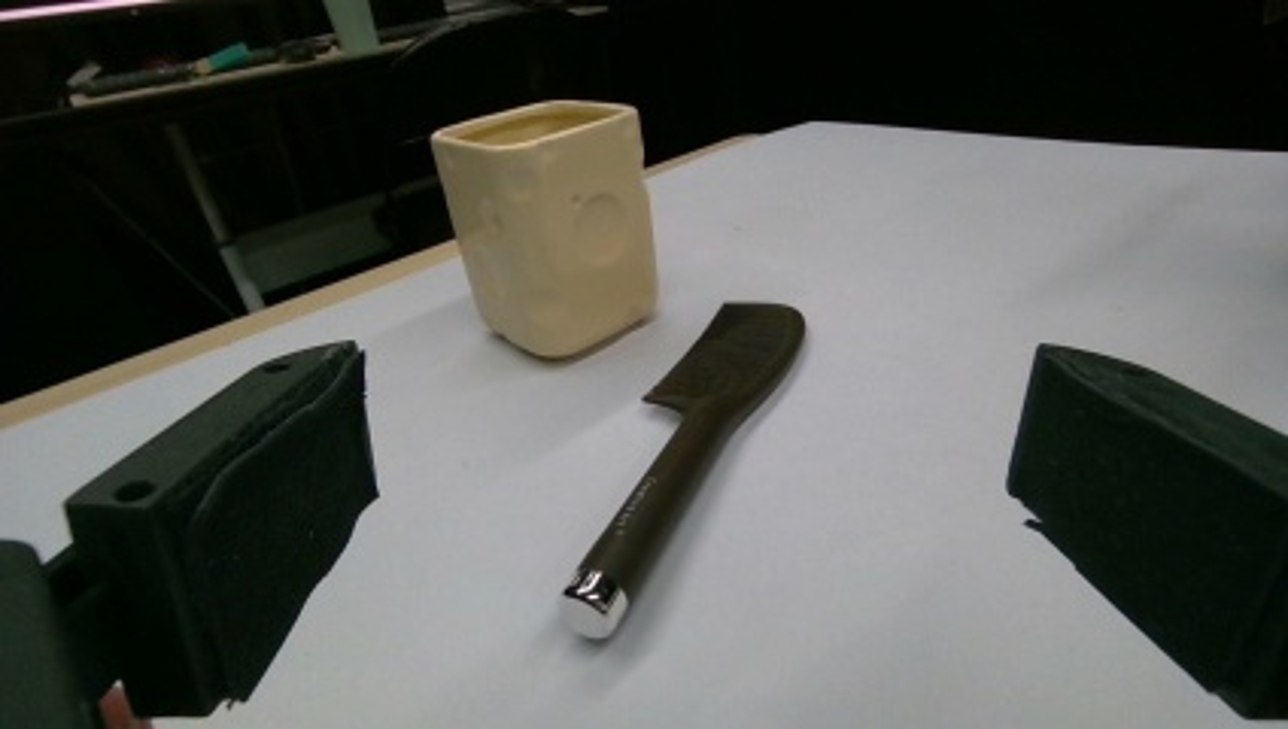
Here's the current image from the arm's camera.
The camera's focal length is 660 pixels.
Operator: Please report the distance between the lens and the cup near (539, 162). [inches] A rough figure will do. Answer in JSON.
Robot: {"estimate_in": 11}
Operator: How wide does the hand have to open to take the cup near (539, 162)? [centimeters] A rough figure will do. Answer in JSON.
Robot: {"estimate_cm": 10}
